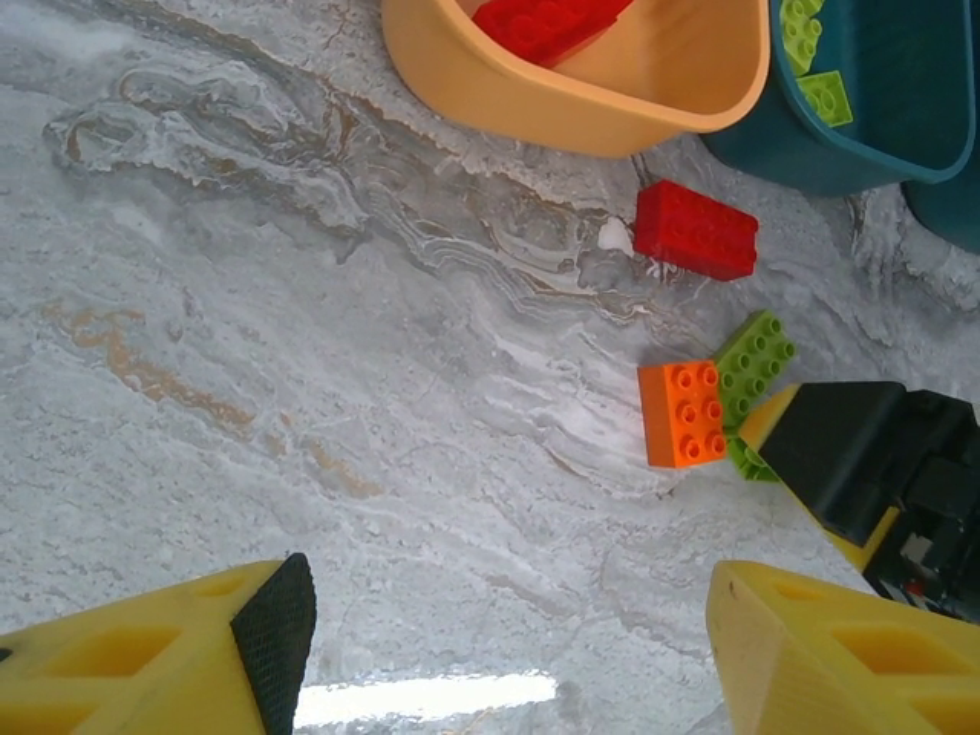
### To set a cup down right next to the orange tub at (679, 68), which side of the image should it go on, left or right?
right

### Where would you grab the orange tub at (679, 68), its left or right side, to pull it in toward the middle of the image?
left

